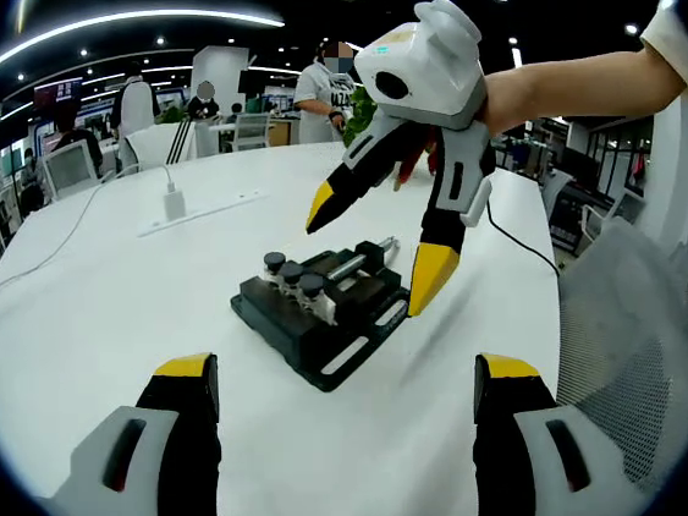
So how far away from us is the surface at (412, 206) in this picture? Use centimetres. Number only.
55.3
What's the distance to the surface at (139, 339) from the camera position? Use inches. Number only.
7.1
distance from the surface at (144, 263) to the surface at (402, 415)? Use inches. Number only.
14.1
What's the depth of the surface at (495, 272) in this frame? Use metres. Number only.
0.345
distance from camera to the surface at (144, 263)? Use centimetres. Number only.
28.1
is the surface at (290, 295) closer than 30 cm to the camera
yes
